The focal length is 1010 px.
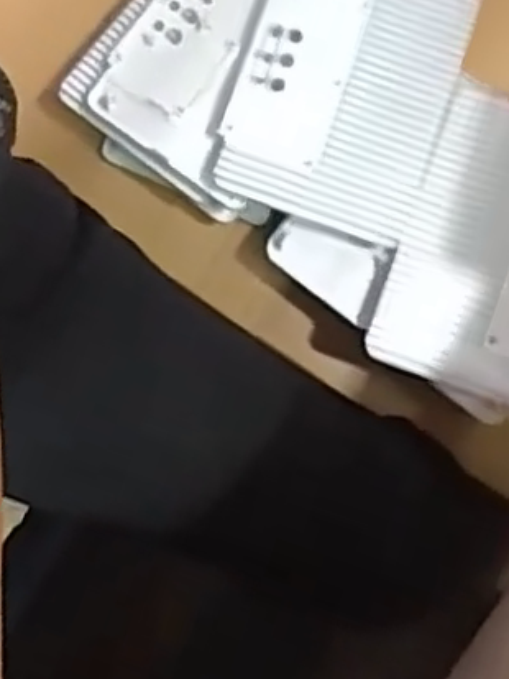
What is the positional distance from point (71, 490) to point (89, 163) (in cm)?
25.6

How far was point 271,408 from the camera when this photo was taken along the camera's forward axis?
0.614 metres

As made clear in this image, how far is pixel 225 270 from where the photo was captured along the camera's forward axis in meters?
0.722

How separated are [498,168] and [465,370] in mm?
132

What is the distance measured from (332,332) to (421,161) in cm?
13.3

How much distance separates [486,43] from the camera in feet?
2.639

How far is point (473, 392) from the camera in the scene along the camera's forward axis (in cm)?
65.1

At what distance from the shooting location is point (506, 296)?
661mm

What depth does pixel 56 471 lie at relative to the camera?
0.590m

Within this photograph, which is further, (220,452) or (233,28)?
(233,28)

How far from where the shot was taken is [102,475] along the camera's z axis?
593mm

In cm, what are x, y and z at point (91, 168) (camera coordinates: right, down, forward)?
(-11.9, -12.4, 72.6)

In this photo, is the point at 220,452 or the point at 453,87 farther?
the point at 453,87

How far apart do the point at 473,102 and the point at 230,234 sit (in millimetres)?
184

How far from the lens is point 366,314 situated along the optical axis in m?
0.671

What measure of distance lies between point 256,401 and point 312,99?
0.209m

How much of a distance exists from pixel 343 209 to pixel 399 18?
0.454 ft

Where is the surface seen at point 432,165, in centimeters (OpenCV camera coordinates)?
(11.5, -11.3, 66.6)

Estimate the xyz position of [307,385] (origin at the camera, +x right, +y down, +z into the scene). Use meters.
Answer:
(0.033, 0.029, 0.638)

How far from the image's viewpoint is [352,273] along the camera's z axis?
0.672 metres
